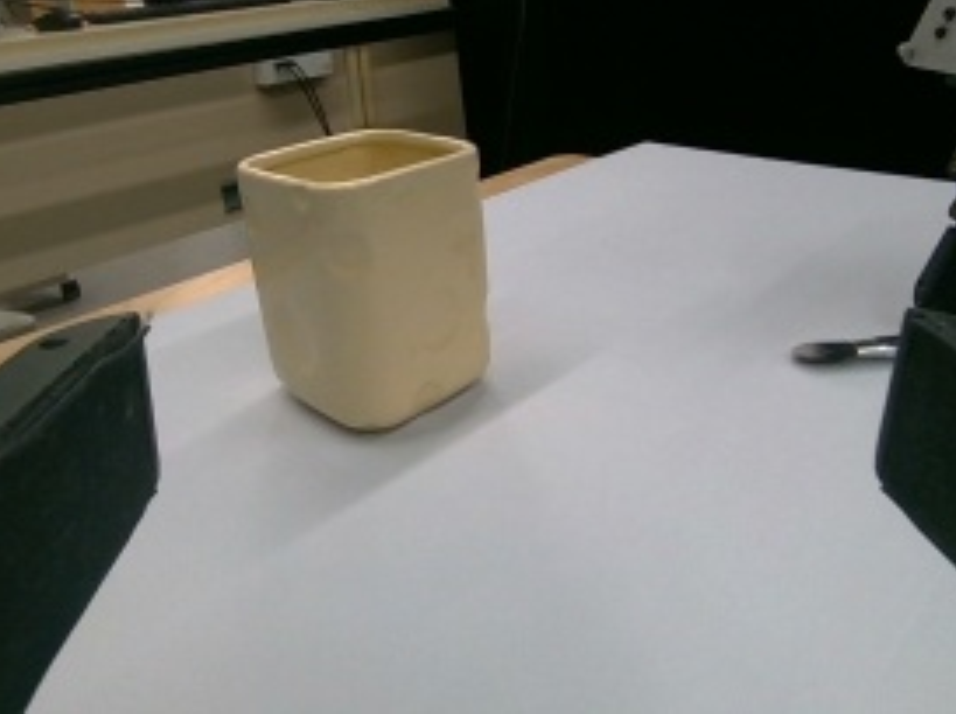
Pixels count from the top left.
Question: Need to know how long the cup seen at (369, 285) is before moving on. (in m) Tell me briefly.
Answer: Probably 0.139 meters.

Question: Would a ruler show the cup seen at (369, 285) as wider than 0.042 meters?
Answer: yes

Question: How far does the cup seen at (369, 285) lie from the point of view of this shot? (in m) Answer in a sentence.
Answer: The camera is 0.285 meters from the cup seen at (369, 285).

